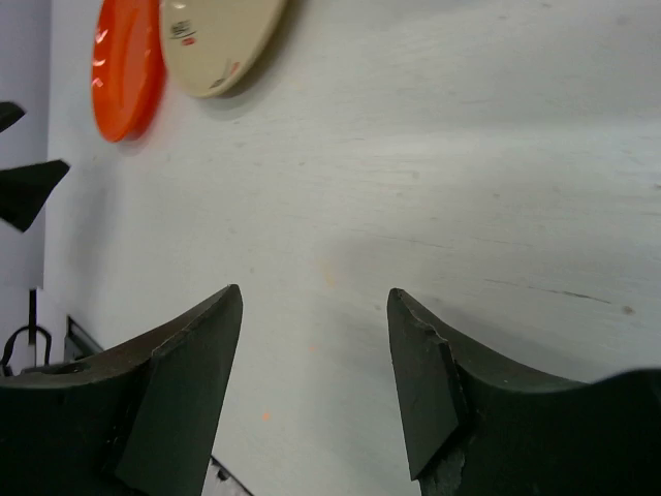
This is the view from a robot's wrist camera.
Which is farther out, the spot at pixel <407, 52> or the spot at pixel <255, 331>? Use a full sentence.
Between the spot at pixel <407, 52> and the spot at pixel <255, 331>, the more distant from the lens is the spot at pixel <255, 331>.
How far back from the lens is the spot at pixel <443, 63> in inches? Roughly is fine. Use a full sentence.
The spot at pixel <443, 63> is at a depth of 6 in.
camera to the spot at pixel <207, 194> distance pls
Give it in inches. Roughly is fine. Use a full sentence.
The spot at pixel <207, 194> lies at roughly 11 in from the camera.
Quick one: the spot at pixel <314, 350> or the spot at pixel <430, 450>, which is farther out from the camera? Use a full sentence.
From the camera's viewpoint, the farther of the spot at pixel <430, 450> and the spot at pixel <314, 350> is the spot at pixel <314, 350>.
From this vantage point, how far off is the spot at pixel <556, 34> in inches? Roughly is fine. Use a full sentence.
The range from the camera to the spot at pixel <556, 34> is 5 in.
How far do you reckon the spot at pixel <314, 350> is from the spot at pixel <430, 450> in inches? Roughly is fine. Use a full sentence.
A string stretched from the spot at pixel <314, 350> to the spot at pixel <430, 450> would measure 5 in.
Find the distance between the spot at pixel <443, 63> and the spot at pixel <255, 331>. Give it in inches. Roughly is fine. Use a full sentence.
The Euclidean distance from the spot at pixel <443, 63> to the spot at pixel <255, 331> measures 7 in.
